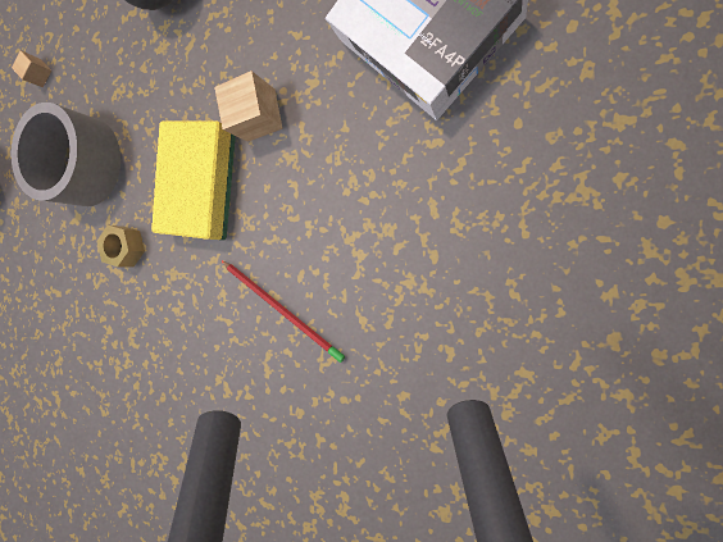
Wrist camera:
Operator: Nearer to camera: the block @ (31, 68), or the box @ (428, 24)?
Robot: box
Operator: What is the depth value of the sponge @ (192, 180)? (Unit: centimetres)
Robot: 35.9
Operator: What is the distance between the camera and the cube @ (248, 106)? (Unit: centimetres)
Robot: 32.9
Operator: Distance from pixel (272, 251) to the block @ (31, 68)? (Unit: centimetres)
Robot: 35.3
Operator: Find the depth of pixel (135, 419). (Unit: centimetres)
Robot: 42.2
